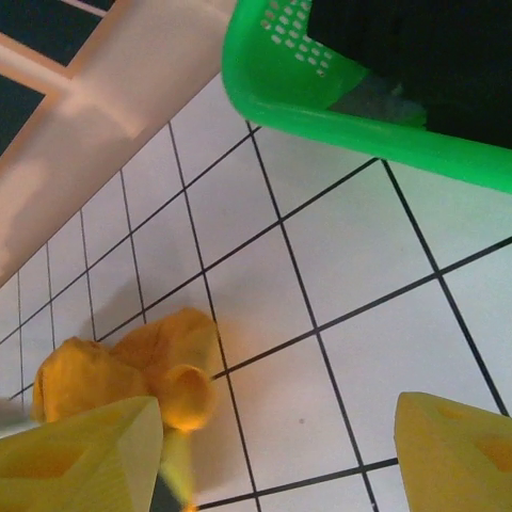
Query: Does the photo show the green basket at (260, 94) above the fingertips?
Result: Yes.
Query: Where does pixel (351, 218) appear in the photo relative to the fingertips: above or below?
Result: Above.
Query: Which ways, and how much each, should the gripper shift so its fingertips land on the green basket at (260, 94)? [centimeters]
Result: 0.8cm to the left, then 4.7cm up, then 22.7cm forward.
